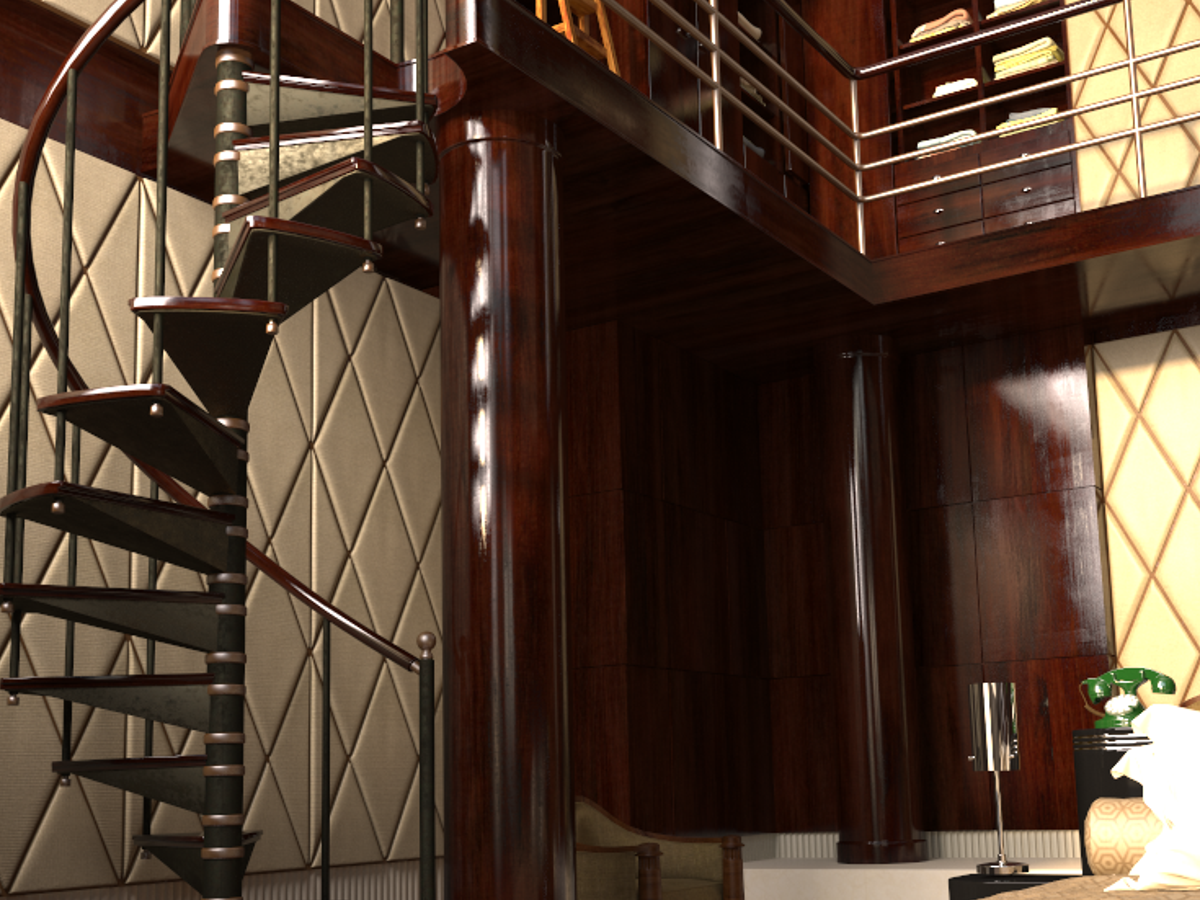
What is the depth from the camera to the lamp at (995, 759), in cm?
299.2
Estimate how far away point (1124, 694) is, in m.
3.05
